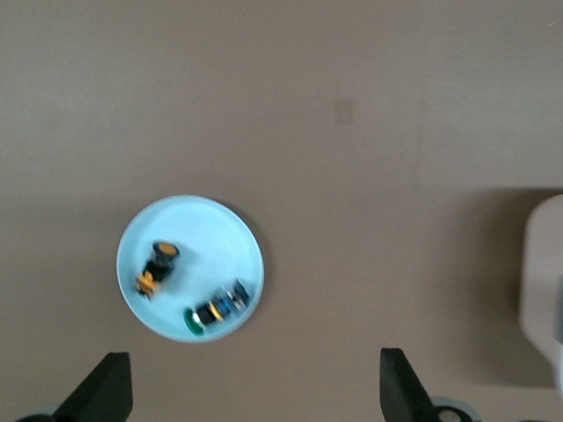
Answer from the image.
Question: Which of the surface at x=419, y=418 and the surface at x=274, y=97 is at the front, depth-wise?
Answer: the surface at x=419, y=418

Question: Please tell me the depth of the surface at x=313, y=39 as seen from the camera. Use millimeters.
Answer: 502 millimetres

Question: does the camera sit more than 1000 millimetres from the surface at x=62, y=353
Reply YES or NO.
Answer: NO

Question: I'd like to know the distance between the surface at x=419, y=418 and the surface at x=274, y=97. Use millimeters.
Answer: 448 millimetres

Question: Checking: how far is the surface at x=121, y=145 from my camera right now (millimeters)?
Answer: 532 millimetres

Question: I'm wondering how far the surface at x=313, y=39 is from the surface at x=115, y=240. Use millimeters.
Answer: 355 millimetres

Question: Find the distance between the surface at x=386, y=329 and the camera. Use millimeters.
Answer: 541 millimetres

